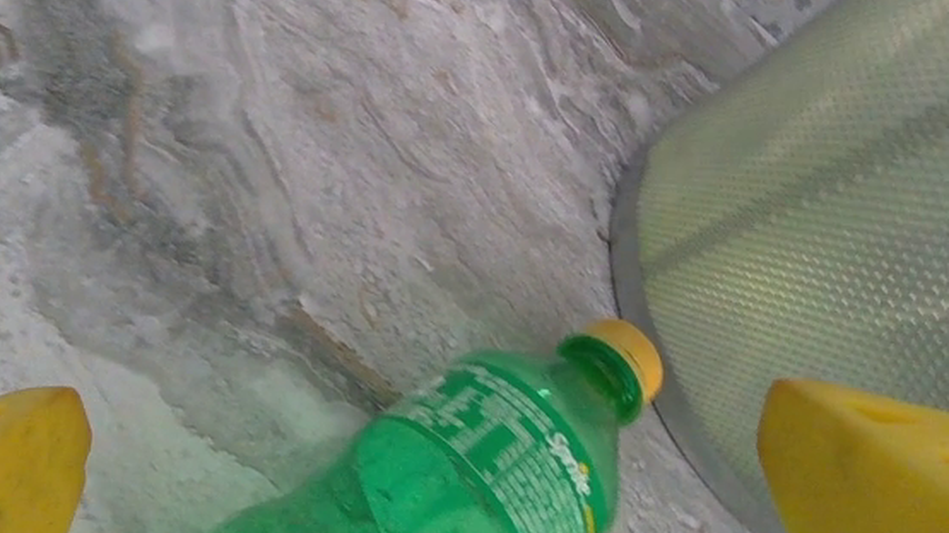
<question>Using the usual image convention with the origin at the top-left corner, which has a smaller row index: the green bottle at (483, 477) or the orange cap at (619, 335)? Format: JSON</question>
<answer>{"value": "the orange cap"}</answer>
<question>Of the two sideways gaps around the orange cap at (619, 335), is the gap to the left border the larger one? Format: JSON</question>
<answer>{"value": "yes"}</answer>
